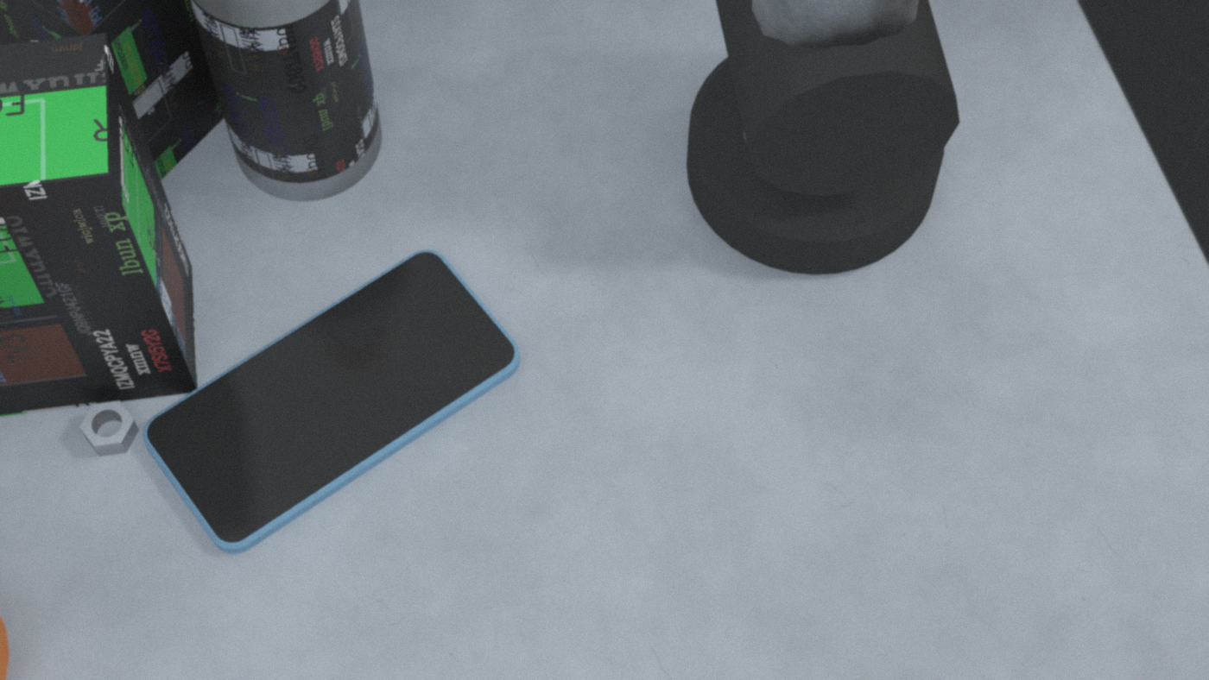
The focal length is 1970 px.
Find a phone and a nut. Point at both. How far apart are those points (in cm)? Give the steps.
Phone: pixel (330, 400), depth ≈ 81.4 cm
Nut: pixel (104, 416), depth ≈ 81.4 cm
Offset across the image ≈ 9.3 cm
Depth offset = 81.4 − 81.4 = 0.0 cm
Total distance = √(offset across the image² + depth offset²) = √(9.3² + 0.0²) = 9.3 cm
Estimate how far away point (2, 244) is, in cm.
70.7
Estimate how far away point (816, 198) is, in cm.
82.9
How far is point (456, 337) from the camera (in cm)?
82.8
